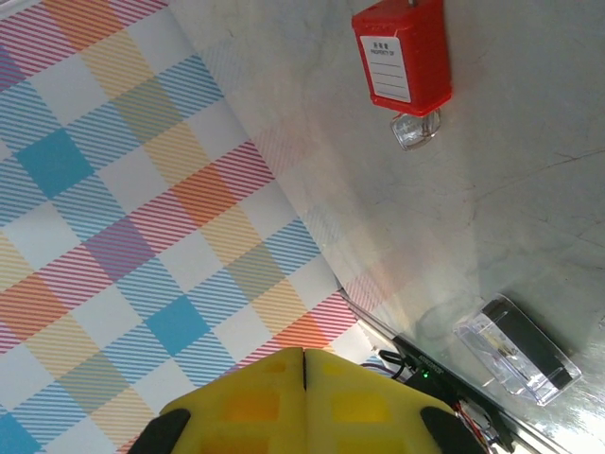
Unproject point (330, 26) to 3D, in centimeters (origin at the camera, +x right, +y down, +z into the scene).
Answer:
(2.0, -12.5, 22.9)

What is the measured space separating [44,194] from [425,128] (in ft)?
2.105

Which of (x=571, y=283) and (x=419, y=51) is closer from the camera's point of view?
(x=419, y=51)

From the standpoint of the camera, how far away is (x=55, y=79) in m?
0.600

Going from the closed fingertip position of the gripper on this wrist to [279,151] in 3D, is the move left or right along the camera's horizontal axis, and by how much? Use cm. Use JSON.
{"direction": "left", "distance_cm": 2.7}

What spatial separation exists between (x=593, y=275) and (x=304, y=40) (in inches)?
8.91

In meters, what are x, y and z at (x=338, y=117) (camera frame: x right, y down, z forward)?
(0.032, -0.088, 0.294)

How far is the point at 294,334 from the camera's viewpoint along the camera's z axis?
2.464 feet

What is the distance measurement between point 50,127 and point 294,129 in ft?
1.487

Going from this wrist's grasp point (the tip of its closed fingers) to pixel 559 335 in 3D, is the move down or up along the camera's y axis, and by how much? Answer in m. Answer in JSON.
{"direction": "down", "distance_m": 0.027}

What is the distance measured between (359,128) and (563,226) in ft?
0.498

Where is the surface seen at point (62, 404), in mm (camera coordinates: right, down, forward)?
(-417, 312, 651)

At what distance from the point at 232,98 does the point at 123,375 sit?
0.525m

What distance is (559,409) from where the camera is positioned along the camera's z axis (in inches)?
10.32

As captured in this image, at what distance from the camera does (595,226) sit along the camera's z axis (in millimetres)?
150

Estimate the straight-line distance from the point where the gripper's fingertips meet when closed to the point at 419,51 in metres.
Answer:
0.135

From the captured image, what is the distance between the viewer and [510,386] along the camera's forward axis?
0.785ft

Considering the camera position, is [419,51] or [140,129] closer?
[419,51]

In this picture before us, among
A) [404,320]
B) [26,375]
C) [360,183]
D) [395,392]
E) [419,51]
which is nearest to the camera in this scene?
[395,392]

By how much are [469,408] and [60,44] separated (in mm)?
788

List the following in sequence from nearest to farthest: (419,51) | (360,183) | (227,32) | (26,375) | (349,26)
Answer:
(419,51) < (349,26) < (360,183) < (227,32) < (26,375)

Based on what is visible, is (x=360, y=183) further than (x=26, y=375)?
No

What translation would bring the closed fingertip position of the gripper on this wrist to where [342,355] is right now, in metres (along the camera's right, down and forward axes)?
(0.093, 0.234, 0.694)

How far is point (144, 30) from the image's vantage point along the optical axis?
24.62 inches

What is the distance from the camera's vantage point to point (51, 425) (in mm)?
650

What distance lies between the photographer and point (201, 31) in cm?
49.4

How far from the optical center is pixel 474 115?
0.561ft
